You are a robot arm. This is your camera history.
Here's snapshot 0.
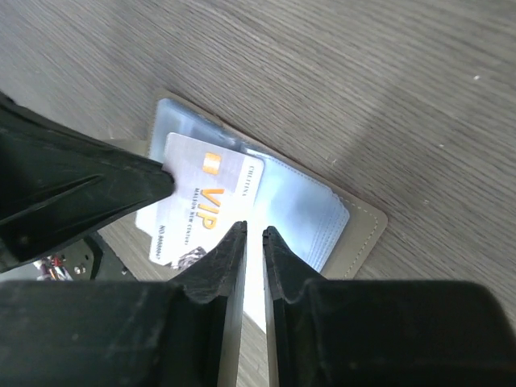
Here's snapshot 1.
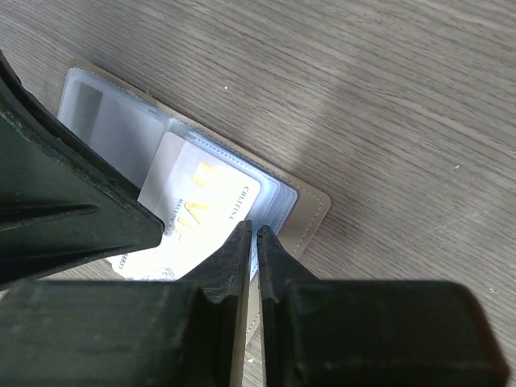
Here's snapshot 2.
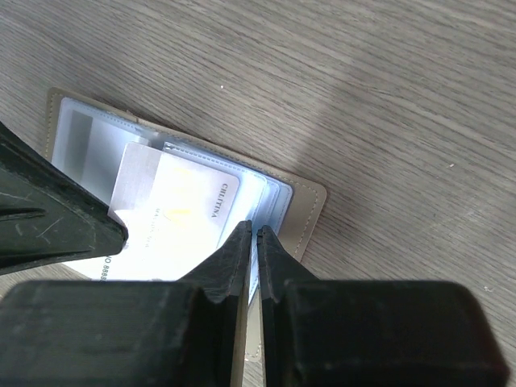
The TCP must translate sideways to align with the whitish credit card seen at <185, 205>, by 0.033 meters left.
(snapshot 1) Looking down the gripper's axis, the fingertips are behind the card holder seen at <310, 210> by 0.006 meters.
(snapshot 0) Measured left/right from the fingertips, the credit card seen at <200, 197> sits 0.031 meters left.
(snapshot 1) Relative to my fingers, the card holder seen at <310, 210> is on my right.
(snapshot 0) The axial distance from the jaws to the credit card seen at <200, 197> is 0.031 meters.
